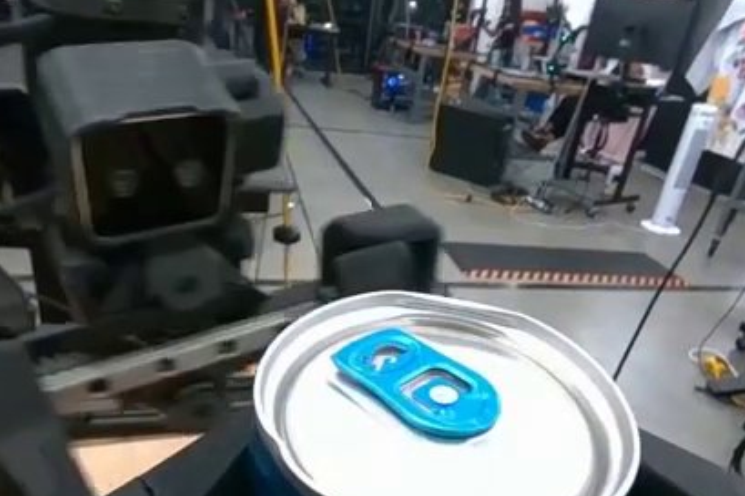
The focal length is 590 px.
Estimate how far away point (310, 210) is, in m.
3.634
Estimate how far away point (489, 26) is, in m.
4.918
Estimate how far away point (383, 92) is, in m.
5.941
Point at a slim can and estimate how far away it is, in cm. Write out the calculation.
Location: (447, 449)
Endpoints: (254, 469), (636, 469)
Apparent span = 636 − 254 = 382 px
True span ≈ 5.1 cm
Distance = focal length × true span ÷ apparent span = 590 × 5.1 ÷ 382 = 7.9 cm
